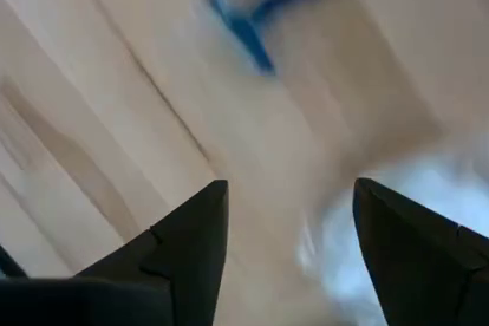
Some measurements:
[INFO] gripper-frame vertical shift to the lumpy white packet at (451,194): Down by 2.1 cm.
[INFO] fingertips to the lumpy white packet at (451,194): 7.9 cm.
